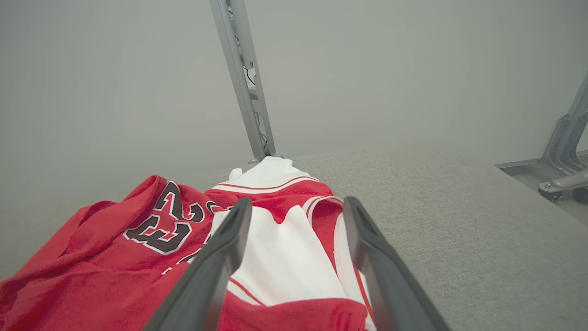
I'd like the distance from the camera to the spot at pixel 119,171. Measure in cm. 69.6
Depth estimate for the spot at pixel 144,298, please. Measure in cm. 17.6
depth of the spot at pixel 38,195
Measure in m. 0.729
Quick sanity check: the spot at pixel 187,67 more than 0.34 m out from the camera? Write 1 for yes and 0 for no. 1
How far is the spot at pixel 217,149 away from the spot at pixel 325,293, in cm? 60.4
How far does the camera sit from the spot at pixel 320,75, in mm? 592
